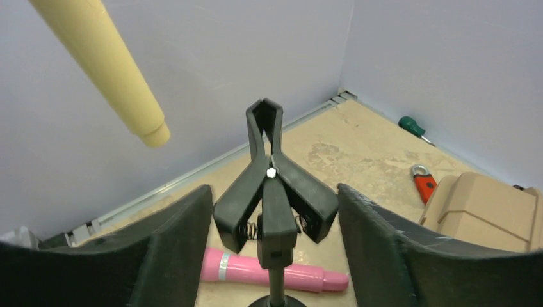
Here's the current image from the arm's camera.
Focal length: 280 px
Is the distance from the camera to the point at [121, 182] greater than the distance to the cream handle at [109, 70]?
yes
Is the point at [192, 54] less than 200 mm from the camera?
no
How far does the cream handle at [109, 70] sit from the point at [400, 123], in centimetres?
It's about 60.7 cm.
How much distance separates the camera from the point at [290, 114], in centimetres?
It's roughly 70.5 cm from the lens.
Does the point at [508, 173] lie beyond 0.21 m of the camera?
yes
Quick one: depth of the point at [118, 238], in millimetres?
Estimated at 79 mm.
